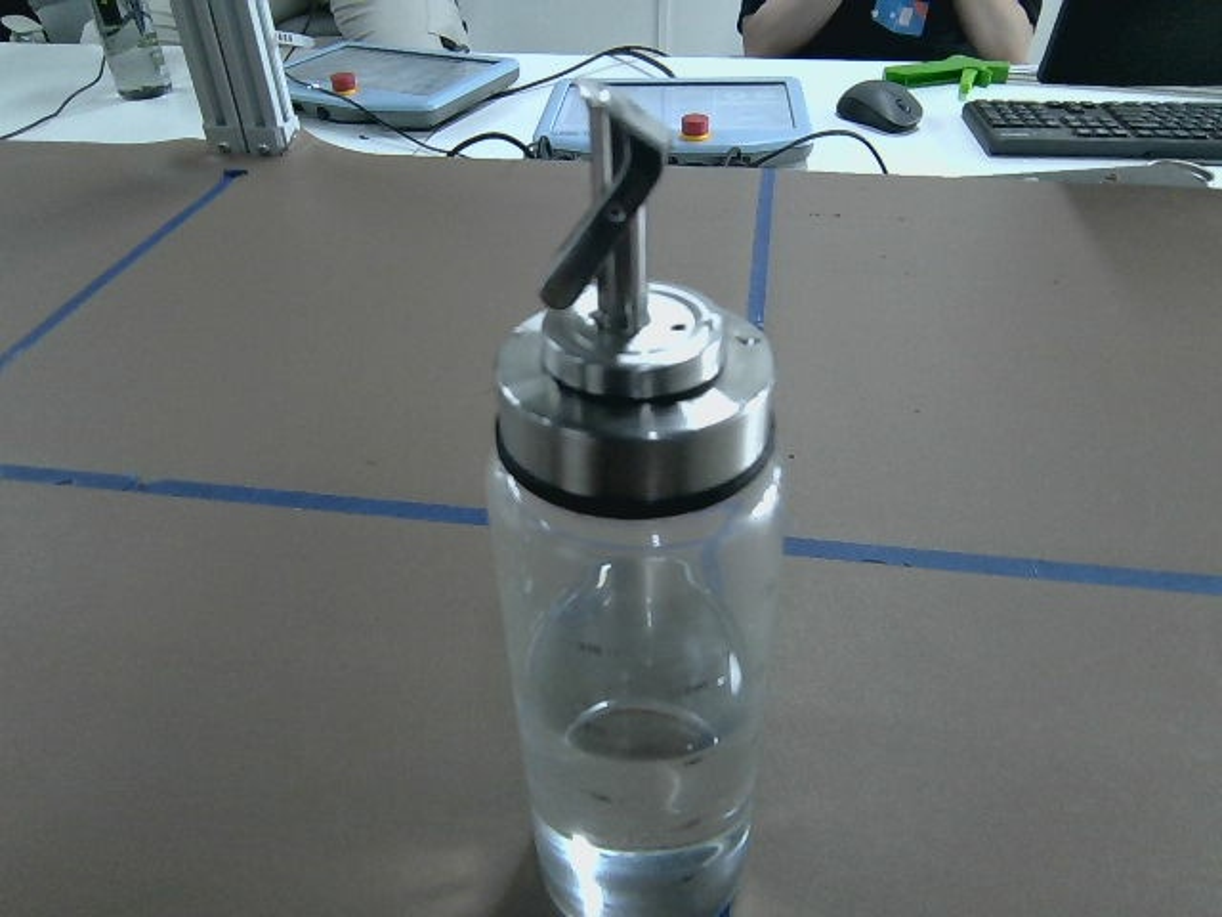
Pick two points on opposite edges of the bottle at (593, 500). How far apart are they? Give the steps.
Real span ≈ 5.5 cm
Edge pixels: (488, 495), (782, 510)
Span in pixels = √((782 − 488)² + (510 − 495)²) = 294 px
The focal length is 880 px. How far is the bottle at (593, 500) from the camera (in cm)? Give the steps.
Distance = focal length × real span / span in pixels = 880 × 5.5 / 294 = 16.5 cm
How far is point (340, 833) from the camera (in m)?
0.26
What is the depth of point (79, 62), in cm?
132.3
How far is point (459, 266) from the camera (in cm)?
55.3
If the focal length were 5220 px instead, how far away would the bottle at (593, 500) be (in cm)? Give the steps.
Distance = focal length × real span / span in pixels = 5220 × 5.5 / 294 = 97.7 cm
